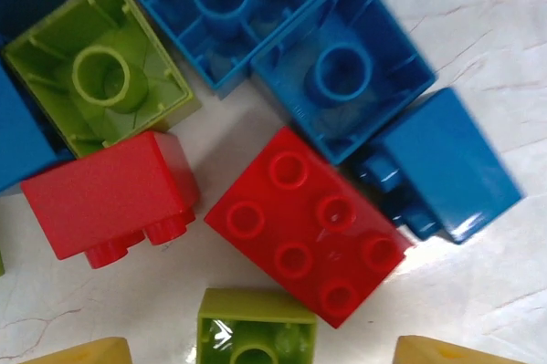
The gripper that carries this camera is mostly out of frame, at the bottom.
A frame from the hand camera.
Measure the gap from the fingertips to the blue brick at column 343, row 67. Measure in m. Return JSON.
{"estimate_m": 0.076}
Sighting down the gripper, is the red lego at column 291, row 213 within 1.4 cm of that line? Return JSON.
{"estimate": false}
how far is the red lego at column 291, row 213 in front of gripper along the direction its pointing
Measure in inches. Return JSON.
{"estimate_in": 0.6}
